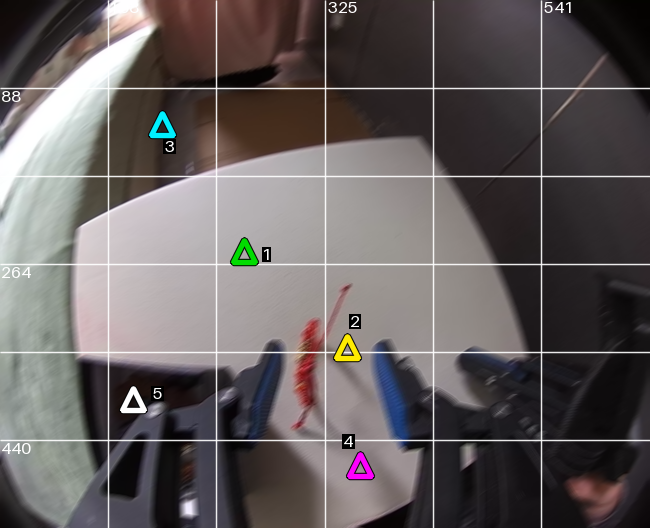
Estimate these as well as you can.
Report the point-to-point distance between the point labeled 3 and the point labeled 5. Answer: 117.8 cm.
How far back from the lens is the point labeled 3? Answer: 76.9 cm.
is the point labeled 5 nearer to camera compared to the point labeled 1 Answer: Yep.
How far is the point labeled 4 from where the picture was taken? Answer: 15.9 cm.
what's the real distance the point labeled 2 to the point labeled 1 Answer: 11.4 cm.
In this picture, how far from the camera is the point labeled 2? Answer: 18.9 cm.
